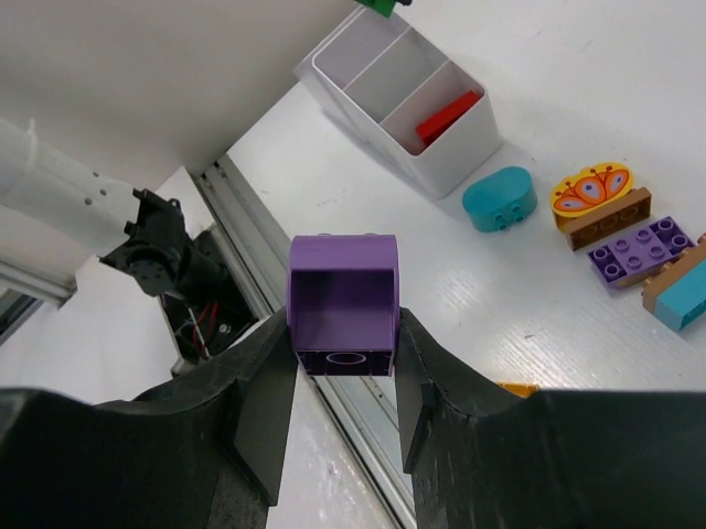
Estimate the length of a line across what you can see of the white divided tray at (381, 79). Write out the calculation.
True size ~ 20.2 cm
Edges: (328, 36), (481, 163)
Size in the image = sqrt((481 - 328)**2 + (163 - 36)**2) = 199 px
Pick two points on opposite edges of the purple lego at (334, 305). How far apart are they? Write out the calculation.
True size ~ 3.2 cm
Edges: (287, 305), (398, 305)
Size in the image = 398 - 287 = 111 px
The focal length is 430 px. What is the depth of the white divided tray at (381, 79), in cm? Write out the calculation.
Distance = focal length * true size / size in the image = 430 * 20.2 / 199 = 43.6 cm
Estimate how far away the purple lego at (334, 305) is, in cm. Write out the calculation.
Distance = focal length * true size / size in the image = 430 * 3.2 / 111 = 12.4 cm
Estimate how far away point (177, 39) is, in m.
0.635
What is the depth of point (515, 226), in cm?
39.4
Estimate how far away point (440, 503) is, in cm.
6.8
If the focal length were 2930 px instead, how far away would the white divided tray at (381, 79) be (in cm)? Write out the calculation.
Distance = focal length * true size / size in the image = 2930 * 20.2 / 199 = 297.4 cm
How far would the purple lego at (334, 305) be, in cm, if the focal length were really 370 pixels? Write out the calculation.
Distance = focal length * true size / size in the image = 370 * 3.2 / 111 = 10.7 cm
